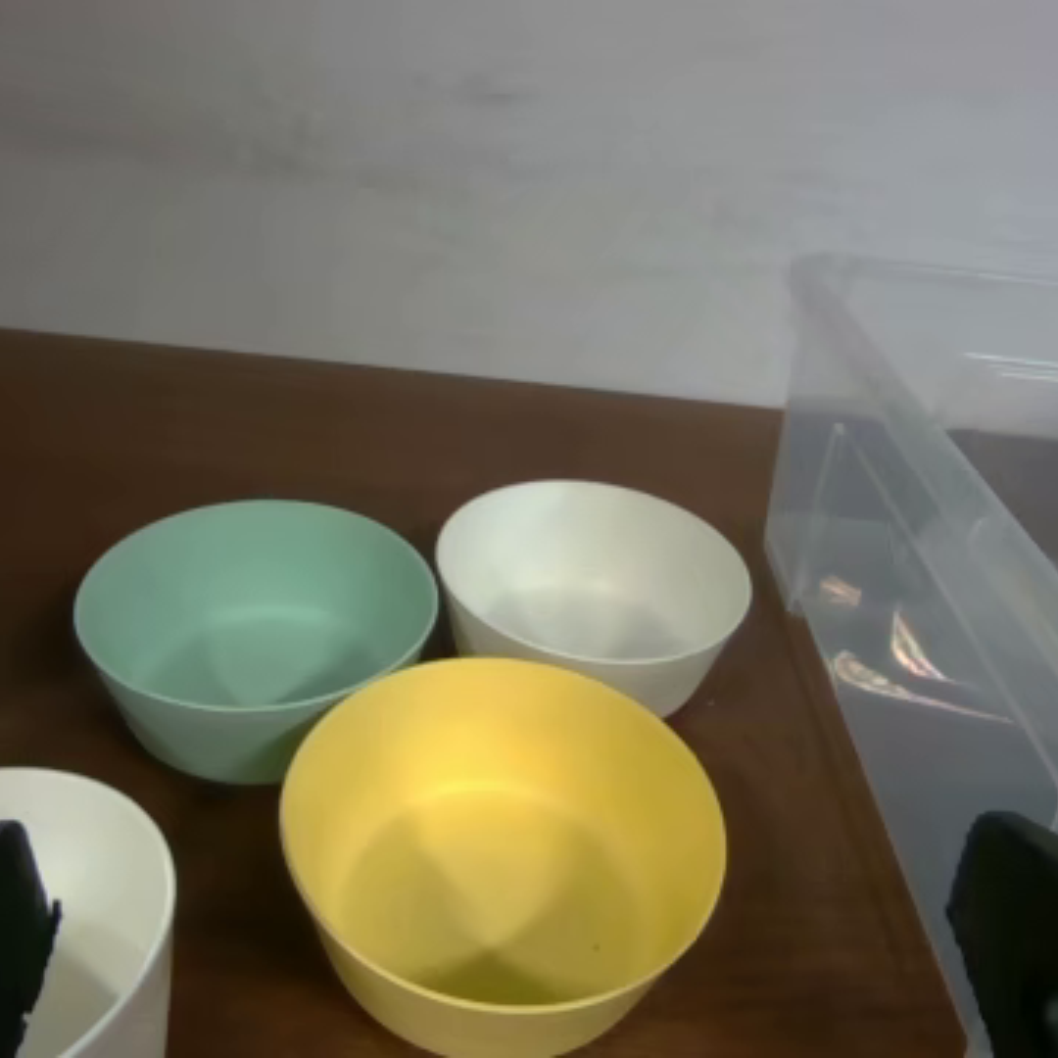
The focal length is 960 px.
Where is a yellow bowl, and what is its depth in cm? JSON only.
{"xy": [498, 803], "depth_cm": 30.7}
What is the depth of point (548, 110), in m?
0.537
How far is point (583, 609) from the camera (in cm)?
40.8
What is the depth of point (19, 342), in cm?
59.9
